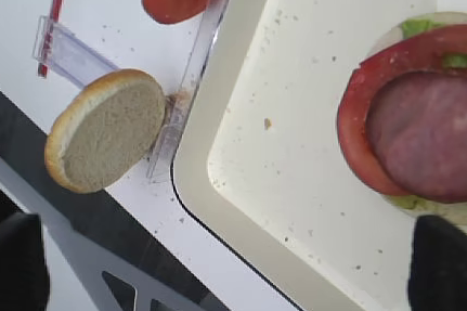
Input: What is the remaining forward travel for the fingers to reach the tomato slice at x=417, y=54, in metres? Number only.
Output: 0.125
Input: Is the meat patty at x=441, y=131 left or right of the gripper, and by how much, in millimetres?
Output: right: 88
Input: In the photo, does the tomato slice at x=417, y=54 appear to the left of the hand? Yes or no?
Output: no
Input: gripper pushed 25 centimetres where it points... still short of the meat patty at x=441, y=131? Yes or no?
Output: no
